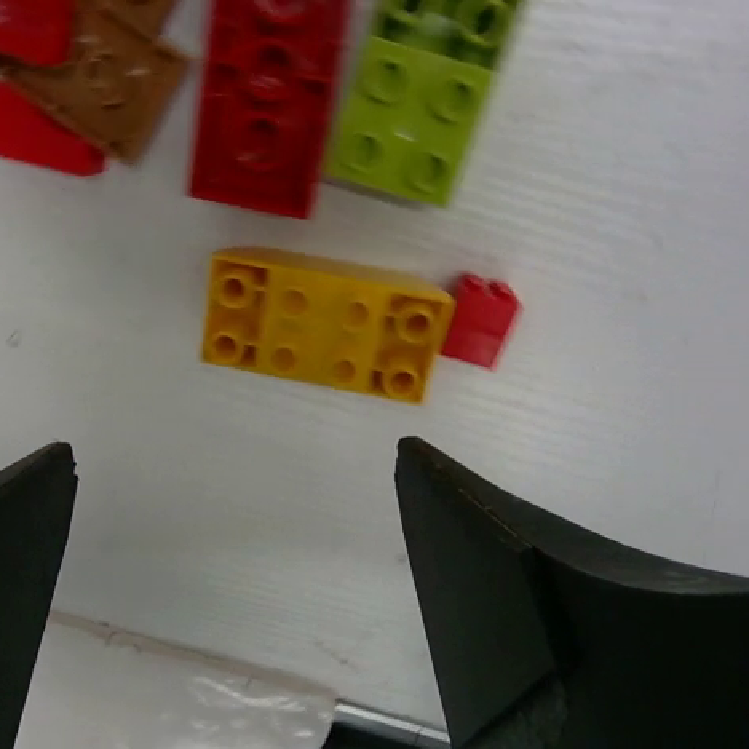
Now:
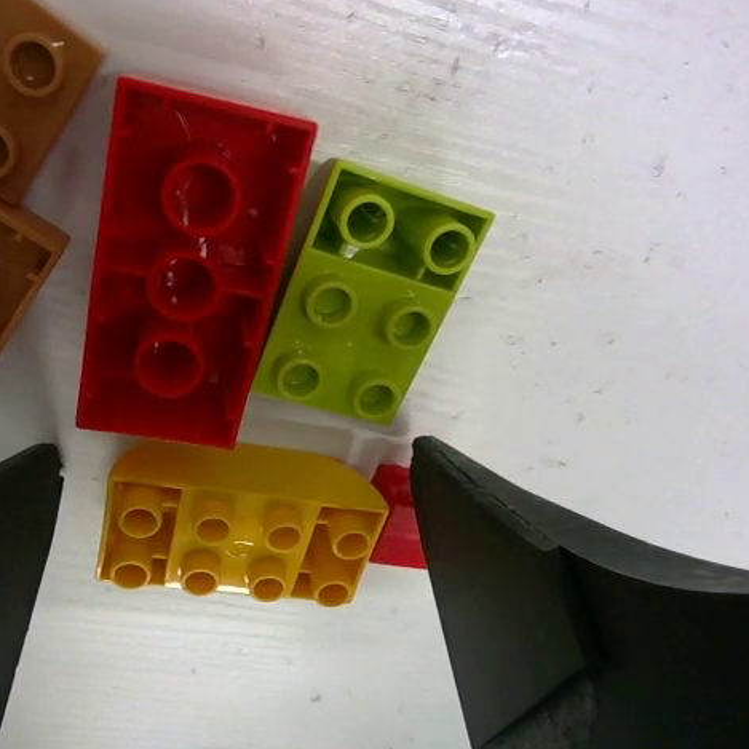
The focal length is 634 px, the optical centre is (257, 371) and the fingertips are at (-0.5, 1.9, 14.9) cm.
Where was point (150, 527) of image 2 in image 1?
[243, 299]
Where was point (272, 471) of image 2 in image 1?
[351, 269]
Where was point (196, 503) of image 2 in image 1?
[281, 282]
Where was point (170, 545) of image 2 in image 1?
[258, 322]
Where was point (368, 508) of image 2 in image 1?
[435, 298]
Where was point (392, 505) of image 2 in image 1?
[460, 302]
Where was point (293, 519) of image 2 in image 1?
[364, 299]
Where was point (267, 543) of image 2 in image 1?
[342, 323]
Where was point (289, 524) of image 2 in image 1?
[361, 301]
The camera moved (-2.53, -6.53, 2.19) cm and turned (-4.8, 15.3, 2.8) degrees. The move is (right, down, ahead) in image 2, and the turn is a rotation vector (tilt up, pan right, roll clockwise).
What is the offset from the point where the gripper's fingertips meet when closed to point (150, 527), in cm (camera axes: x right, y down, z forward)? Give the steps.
Match in image 1: (243, 299)
Lens distortion: small
With the camera's turn undone = (243, 299) rotated by (4.8, -15.3, -2.8) degrees = (62, 245)
Parallax in y = 245 - 527 = -282 px
Pixels from centre = 245 - 371 = -126 px
Depth = (focal length * move down - pixels from centre * move ahead) / parallax = (634 * (-6.53) - (-126) * 2.19) / (-282) = (-4140.02 - (-275.94)) / (-282) = -3864.08 / (-282) = 13.7 cm
Right of the camera = (x - centre x) * depth / focal length = (150 - 257) * 13.7 / 634 = -2.3 cm
Down from the camera = (y - centre y) * depth / focal length = (527 - 371) * 13.7 / 634 = 3.4 cm
Offset = (right, down, depth) - fingertips = (-2.3, 3.4, 13.7) - (-0.5, 1.9, 14.9) = (-1.8, 1.5, -1.2) cm
Between the fingers? yes
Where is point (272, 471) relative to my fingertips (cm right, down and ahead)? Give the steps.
Match in image 1: (351, 269)
Lens distortion: small
With the camera's turn undone = (351, 269) rotated by (4.8, -15.3, -2.8) degrees = (174, 213)
Parallax in y = 213 - 471 = -258 px
Pixels from centre = 213 - 371 = -158 px
Depth = (focal length * move down - pixels from centre * move ahead) / parallax = (634 * (-6.53) - (-158) * 2.19) / (-258) = (-4140.02 - (-346.02)) / (-258) = -3794 / (-258) = 14.7 cm
Right of the camera = (x - centre x) * depth / focal length = (272 - 257) * 14.7 / 634 = 0.3 cm
Down from the camera = (y - centre y) * depth / focal length = (471 - 371) * 14.7 / 634 = 2.3 cm
Offset = (right, down, depth) - fingertips = (0.3, 2.3, 14.7) - (-0.5, 1.9, 14.9) = (0.8, 0.4, -0.2) cm
Between the fingers? yes
